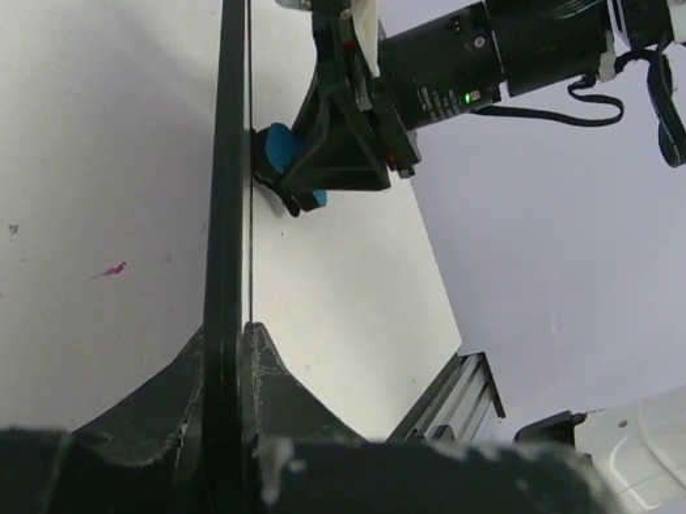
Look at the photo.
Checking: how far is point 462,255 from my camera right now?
77.6 cm
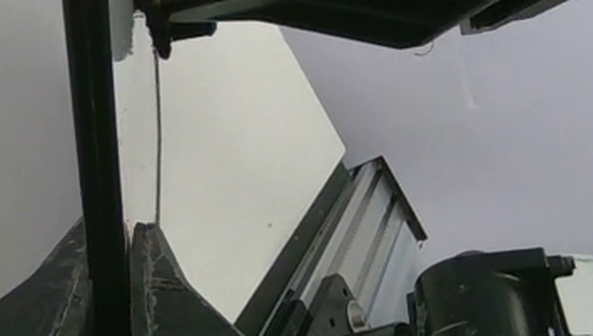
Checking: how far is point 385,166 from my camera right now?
72.1 cm
